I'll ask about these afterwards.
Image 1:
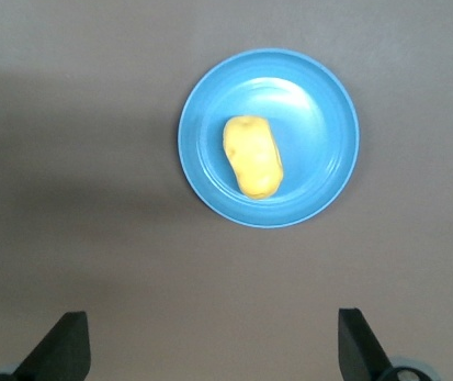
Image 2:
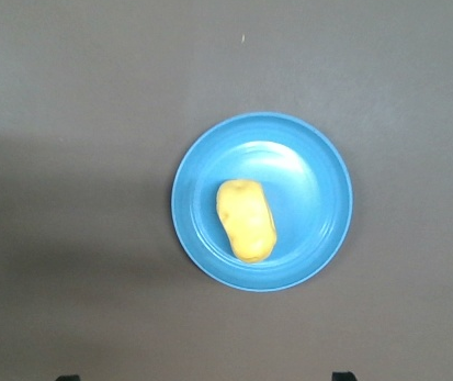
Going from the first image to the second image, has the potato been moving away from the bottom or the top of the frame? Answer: The top.
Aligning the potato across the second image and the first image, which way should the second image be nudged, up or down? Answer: Up.
